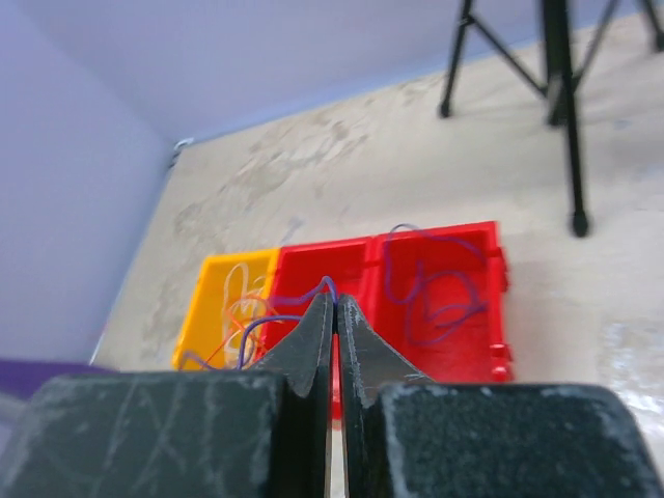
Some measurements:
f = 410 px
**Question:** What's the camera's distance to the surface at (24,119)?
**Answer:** Approximately 668 mm.

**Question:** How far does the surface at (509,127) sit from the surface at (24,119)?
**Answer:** Approximately 757 mm.

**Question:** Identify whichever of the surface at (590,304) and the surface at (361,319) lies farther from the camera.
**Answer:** The surface at (590,304).

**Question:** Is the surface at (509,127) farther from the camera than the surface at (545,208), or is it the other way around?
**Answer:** The surface at (509,127).

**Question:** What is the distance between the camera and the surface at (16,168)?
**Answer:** Approximately 651 mm.

